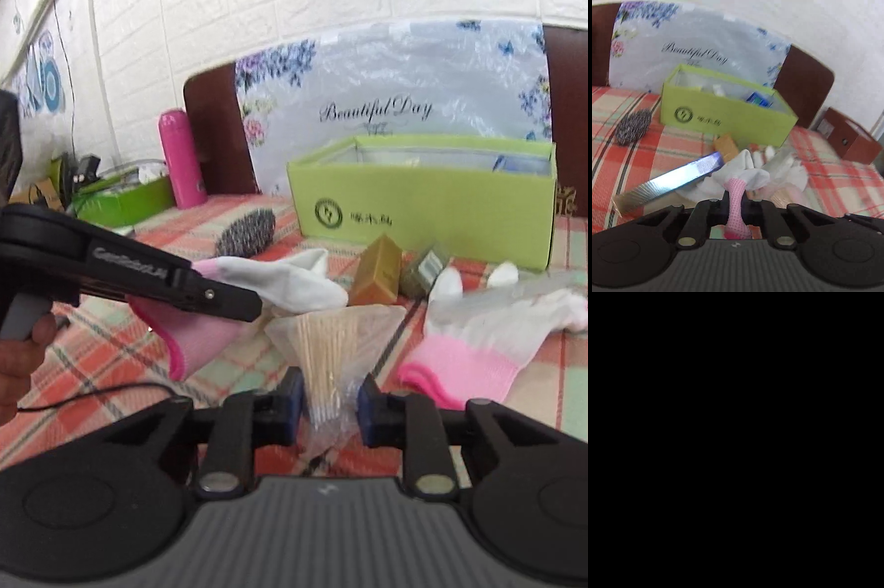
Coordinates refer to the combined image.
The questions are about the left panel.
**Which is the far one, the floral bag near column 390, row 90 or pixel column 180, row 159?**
pixel column 180, row 159

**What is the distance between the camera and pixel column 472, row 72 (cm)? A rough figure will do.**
35 cm

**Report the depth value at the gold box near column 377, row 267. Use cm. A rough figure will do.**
27 cm

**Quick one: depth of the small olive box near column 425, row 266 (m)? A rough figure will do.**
0.29 m

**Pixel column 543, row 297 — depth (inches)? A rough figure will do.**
9 in

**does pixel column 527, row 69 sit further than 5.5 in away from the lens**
yes

